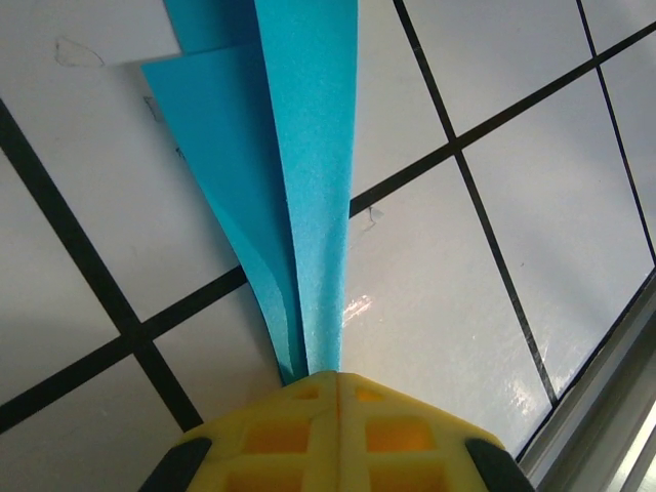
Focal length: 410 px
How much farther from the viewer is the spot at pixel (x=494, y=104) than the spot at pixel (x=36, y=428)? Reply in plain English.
That's about 7 cm.
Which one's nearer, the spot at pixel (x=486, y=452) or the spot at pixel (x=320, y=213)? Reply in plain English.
The spot at pixel (x=486, y=452) is closest.
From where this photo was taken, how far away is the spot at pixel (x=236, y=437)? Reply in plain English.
Roughly 7 cm from the viewpoint.
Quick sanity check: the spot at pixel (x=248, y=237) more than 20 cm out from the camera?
Nope
